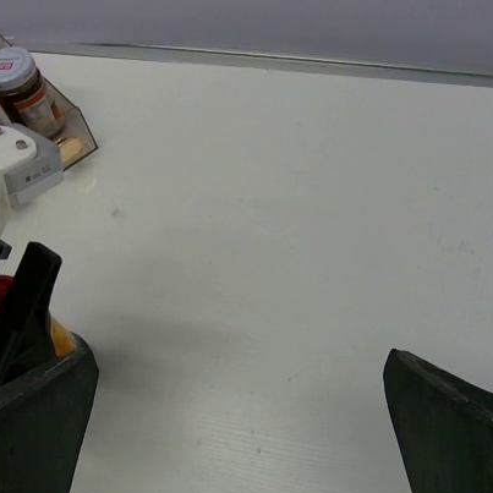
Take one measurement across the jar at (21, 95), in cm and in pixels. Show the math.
True size ≈ 5.8 cm
Opposite edges: (2, 106), (46, 82)
Size in pixels = √((46 - 2)² + (106 - 82)²) = 50 px
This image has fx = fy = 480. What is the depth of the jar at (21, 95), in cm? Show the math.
Distance from the camera = focal length · true size / size in pixels = 480 · 5.8 / 50 = 55.7 cm
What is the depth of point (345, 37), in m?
0.618
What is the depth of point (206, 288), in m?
0.489
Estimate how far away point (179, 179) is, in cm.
56.0
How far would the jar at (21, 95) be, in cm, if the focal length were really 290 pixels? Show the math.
Distance from the camera = focal length · true size / size in pixels = 290 · 5.8 / 50 = 33.6 cm
